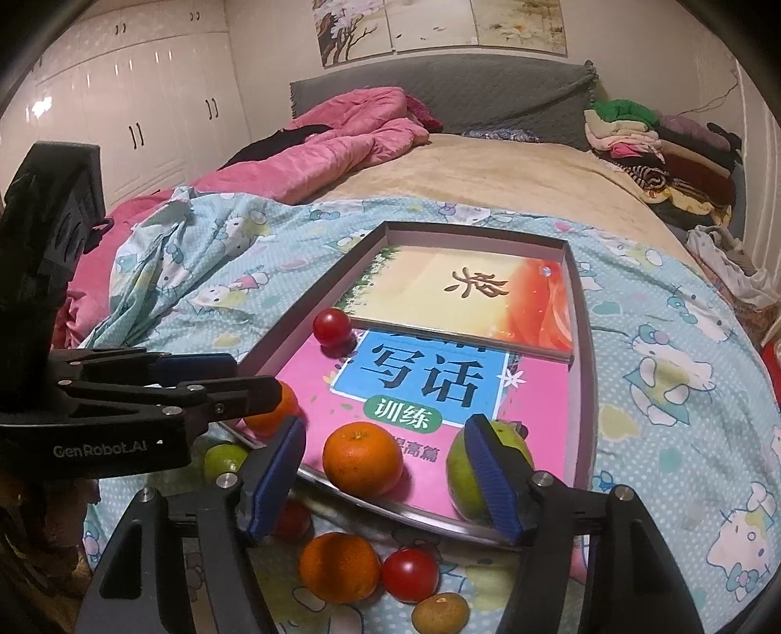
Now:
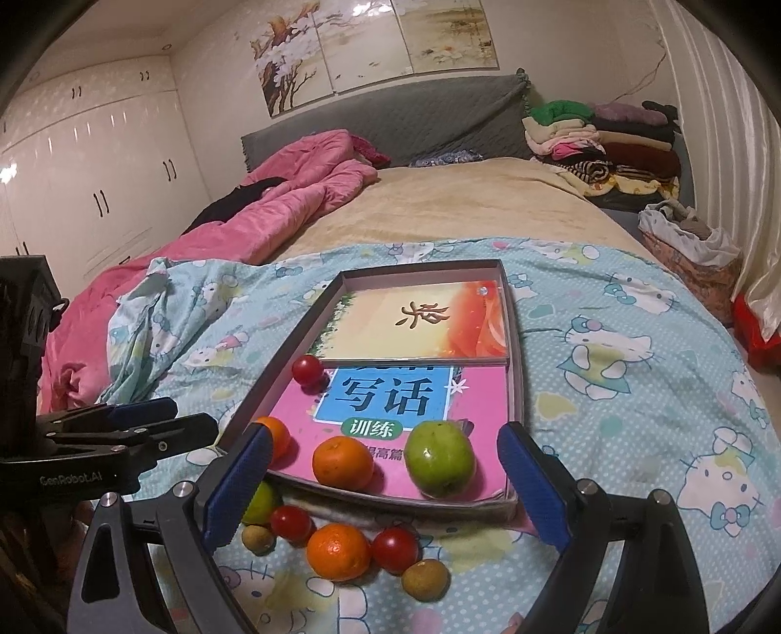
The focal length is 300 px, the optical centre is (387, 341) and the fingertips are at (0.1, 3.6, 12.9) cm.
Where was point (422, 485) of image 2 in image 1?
[460, 501]
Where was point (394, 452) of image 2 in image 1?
[427, 450]
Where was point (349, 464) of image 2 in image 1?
[373, 465]
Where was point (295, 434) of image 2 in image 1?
[305, 405]
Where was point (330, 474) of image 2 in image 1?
[348, 475]
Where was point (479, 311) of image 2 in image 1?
[542, 293]
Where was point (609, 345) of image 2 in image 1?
[676, 365]
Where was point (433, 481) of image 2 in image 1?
[476, 499]
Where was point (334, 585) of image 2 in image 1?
[328, 602]
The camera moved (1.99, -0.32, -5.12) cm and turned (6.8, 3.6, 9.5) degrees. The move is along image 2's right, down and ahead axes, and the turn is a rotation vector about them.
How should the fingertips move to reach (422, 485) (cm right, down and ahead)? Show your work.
Match in image 1: (460, 501)
Lens distortion: too large to triangulate
Estimated depth ≈ 15.9 cm
Right of the camera ≈ 2.0 cm
Down from the camera ≈ 8.3 cm
Offset = (right, down, depth) - fingertips = (2.0, 8.3, 15.9) - (0.1, 3.6, 12.9) = (1.9, 4.7, 3.0) cm
If I closed now, would that point be between the fingertips? no
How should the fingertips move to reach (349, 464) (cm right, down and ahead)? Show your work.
Match in image 1: (373, 465)
Lens distortion: small
With the camera's turn undone = (373, 465) rotated by (-6.8, -3.6, -9.5) degrees = (378, 512)
Disparity in y = 512 - 464 = 48 px
Pixels from centre = 512 - 341 = 171 px
Depth = (focal length · move down - pixels from centre · move ahead) / disparity = (300 · (-0.32) - 171 · (-5.12)) / 48 = (-96 - (-875.52)) / 48 = 779.52 / 48 = 16.2 cm
Right of the camera ≈ -2.2 cm
Down from the camera ≈ 7.1 cm
Offset = (right, down, depth) - fingertips = (-2.2, 7.1, 16.2) - (0.1, 3.6, 12.9) = (-2.3, 3.5, 3.3) cm
If I closed now, would that point be between the fingertips? no
